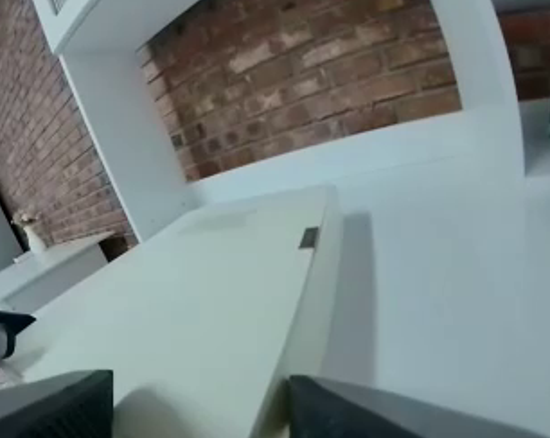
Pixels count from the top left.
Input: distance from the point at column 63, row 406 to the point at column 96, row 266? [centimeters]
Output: about 118.9 cm
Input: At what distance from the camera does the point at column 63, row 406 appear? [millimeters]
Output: about 46 mm
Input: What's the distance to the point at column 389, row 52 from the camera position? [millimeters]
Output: about 547 mm
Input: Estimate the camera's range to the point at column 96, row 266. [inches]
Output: about 38.8 in
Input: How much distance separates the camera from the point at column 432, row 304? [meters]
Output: about 0.230 m
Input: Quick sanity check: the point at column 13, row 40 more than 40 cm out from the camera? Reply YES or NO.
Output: YES
